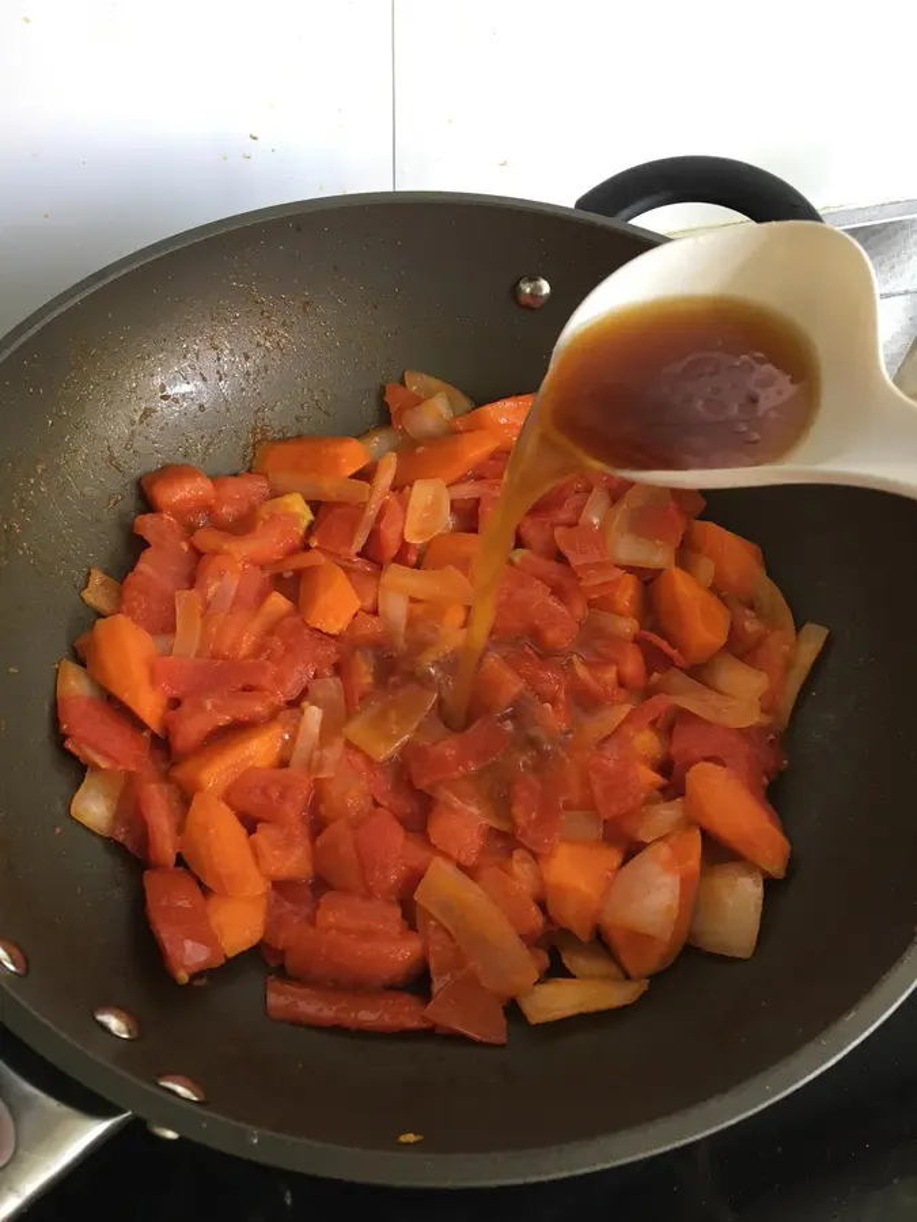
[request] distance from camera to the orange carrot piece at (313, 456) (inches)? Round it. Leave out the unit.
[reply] 21
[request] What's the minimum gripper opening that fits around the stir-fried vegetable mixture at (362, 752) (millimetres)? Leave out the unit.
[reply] 220
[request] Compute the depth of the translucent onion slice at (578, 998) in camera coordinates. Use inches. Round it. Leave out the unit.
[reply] 18
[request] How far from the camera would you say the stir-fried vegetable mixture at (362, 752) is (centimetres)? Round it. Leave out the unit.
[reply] 49
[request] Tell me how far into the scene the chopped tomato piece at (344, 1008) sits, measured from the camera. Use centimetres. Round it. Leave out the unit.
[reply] 44
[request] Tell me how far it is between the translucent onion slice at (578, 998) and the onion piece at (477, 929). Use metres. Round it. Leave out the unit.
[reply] 0.03
